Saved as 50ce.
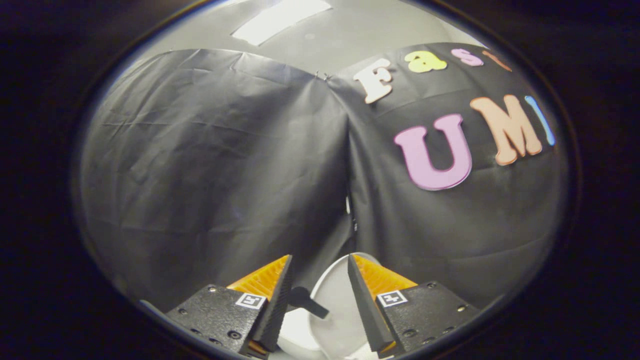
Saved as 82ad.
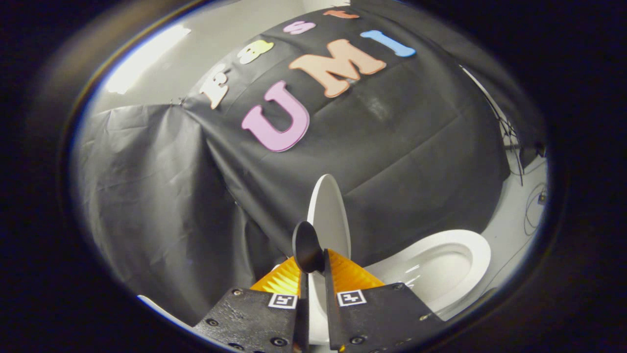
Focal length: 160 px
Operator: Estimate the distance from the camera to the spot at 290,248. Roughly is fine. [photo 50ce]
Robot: 42 centimetres.
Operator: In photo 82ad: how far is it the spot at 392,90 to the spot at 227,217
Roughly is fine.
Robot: 87 centimetres.
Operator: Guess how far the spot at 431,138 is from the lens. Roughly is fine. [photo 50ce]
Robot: 55 centimetres.
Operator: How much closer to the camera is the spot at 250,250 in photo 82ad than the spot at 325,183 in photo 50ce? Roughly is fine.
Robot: 14 centimetres.
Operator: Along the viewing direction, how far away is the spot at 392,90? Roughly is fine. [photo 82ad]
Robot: 49 centimetres.
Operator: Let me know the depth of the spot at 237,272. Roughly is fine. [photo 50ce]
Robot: 32 centimetres.
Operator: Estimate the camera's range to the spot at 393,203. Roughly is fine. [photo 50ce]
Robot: 64 centimetres.
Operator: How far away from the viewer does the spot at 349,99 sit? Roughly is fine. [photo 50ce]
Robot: 95 centimetres.
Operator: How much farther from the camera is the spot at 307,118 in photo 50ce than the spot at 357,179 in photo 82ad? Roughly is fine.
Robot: 12 centimetres.
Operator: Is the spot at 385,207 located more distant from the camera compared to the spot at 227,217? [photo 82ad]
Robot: Yes.
